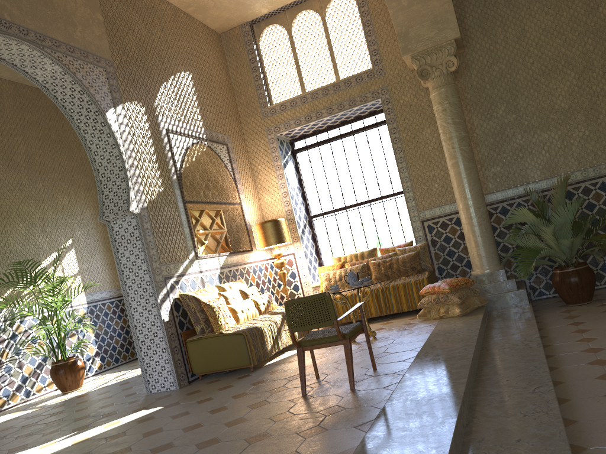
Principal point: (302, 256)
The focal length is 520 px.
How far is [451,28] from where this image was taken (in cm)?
1062

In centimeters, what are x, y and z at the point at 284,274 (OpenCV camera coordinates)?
(-44, 44, 1265)

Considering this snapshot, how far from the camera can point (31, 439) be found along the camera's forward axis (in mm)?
7794

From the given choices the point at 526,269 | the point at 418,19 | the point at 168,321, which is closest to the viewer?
the point at 168,321

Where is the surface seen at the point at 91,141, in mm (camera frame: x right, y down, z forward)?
(-3675, -1994, 9102)

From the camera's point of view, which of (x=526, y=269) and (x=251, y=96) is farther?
(x=251, y=96)

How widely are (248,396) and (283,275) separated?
5662 mm

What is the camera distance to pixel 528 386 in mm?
5453

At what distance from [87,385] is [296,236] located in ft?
20.2

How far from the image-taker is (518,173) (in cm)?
1138

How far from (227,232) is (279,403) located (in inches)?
255

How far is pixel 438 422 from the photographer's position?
4527 mm

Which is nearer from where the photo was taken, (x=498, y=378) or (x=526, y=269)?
(x=498, y=378)

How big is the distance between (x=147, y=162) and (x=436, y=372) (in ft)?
21.1

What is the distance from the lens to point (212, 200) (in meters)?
11.5

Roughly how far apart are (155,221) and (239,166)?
4.12 m

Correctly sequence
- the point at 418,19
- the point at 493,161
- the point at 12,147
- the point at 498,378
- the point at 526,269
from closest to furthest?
1. the point at 498,378
2. the point at 526,269
3. the point at 418,19
4. the point at 493,161
5. the point at 12,147

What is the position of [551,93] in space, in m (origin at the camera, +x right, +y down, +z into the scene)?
(5.23, -3.44, 11.04)

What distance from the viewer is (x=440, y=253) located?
12.1 meters

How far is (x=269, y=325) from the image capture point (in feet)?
31.7

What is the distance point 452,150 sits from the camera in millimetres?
10974

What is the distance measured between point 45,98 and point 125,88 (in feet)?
21.2
